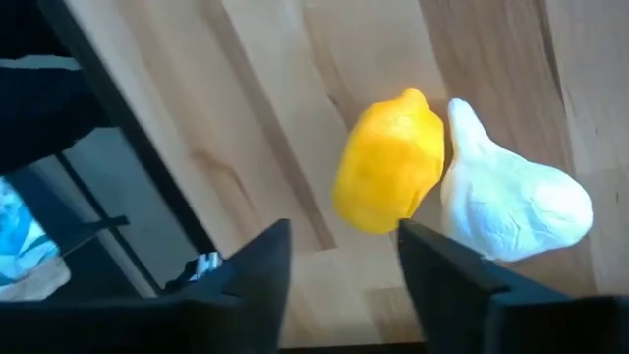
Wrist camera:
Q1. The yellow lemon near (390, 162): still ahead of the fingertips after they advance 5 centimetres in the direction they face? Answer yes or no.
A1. no

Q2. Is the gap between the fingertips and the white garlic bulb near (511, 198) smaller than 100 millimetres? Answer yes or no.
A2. yes

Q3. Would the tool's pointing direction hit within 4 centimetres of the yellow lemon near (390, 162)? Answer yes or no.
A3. yes

